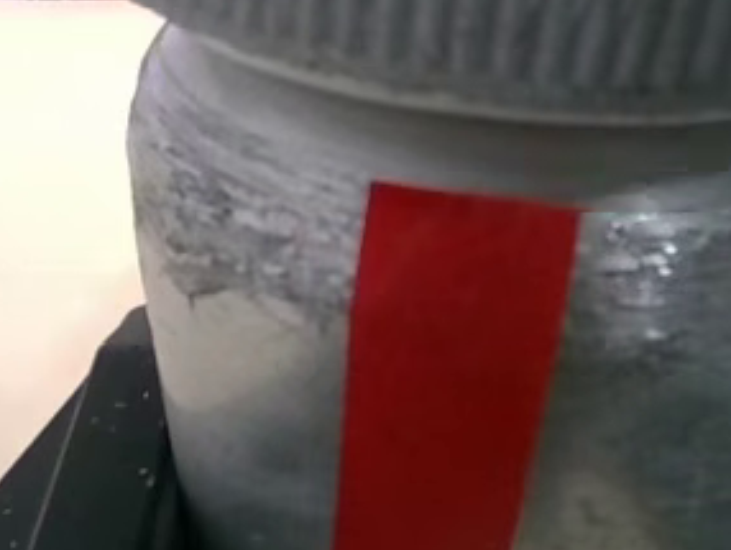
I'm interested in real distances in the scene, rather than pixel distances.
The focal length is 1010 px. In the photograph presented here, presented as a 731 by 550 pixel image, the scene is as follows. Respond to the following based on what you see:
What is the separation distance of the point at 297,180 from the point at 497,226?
0.011m

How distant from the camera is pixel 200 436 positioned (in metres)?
0.062

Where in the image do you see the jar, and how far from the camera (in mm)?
[486,482], 56 mm

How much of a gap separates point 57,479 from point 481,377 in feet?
0.096

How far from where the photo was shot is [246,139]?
5.5 centimetres

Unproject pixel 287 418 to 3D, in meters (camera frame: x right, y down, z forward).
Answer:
(-0.005, 0.008, 0.058)

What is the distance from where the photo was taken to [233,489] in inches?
2.42

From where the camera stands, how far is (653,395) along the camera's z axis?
5.5 cm

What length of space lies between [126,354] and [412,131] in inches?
1.30

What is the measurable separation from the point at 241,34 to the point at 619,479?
0.105 feet

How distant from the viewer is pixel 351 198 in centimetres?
5.3

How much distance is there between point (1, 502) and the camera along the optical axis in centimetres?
6.4

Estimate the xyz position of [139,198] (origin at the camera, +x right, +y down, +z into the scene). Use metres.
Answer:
(-0.014, -0.005, 0.061)

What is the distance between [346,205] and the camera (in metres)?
0.054

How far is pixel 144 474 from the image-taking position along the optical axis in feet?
0.213
